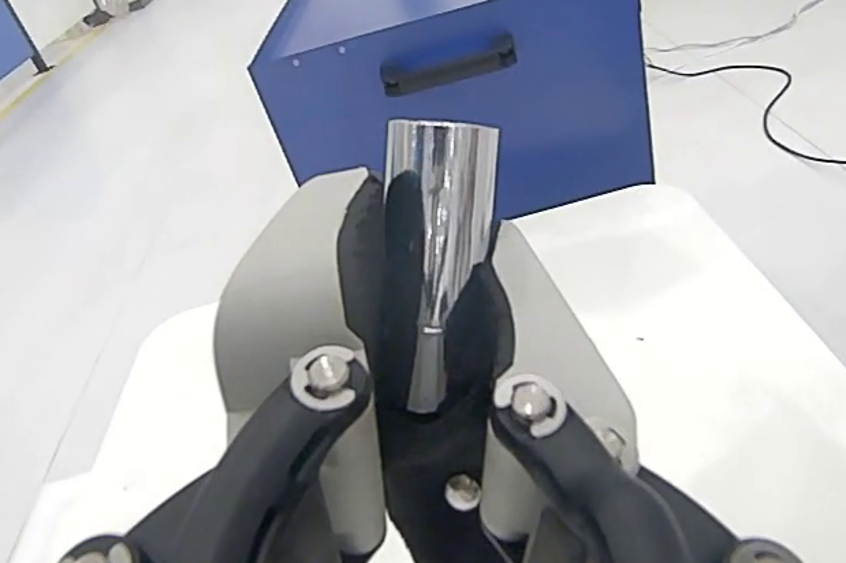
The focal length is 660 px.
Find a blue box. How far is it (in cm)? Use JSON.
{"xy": [450, 51], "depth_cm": 67.5}
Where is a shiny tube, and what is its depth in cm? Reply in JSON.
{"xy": [443, 202], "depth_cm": 11.0}
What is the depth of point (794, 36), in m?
2.27
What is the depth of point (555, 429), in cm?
8.7
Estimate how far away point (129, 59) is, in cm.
456.8
